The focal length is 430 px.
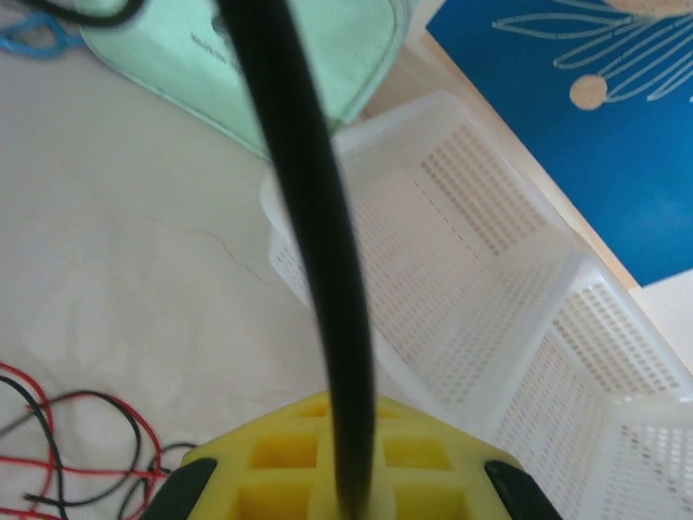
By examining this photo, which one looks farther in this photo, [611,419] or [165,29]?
[611,419]

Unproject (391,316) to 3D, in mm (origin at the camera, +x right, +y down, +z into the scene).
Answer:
(50, 60, 452)

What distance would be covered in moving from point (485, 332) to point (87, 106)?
0.448m

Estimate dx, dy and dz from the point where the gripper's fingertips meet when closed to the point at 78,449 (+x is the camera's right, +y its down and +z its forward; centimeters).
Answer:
(-17.9, 9.2, 18.7)

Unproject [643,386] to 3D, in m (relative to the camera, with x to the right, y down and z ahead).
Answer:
(0.387, 0.163, 0.544)

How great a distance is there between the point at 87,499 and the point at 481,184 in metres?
0.510

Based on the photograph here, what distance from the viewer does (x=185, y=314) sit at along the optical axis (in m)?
0.355

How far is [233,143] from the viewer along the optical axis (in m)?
0.456

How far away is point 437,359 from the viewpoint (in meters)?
0.449

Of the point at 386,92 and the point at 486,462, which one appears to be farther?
the point at 386,92

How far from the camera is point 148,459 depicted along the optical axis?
0.297 meters

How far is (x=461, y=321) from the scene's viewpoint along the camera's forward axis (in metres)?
0.497

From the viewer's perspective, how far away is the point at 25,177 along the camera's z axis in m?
0.338

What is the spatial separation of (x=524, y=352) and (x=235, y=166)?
0.336 m

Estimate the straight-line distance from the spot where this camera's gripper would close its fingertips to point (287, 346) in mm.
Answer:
301

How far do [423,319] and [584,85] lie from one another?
30.5 centimetres

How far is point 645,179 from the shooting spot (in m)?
0.457

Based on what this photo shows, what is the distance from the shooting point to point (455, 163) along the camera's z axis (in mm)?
558

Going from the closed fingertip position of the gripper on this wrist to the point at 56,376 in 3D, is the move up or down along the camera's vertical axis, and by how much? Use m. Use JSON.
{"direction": "down", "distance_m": 0.047}

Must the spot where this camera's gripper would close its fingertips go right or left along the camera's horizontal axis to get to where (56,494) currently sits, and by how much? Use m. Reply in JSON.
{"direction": "left", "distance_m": 0.183}

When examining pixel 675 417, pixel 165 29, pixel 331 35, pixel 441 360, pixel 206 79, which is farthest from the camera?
pixel 675 417

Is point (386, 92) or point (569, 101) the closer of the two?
point (569, 101)

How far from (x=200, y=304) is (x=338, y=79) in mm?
227

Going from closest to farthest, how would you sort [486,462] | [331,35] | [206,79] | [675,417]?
[486,462] → [331,35] → [206,79] → [675,417]

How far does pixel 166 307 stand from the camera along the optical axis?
349 mm

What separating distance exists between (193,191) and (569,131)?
415 millimetres

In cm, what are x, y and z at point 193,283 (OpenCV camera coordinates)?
(-13.1, 2.0, 36.9)
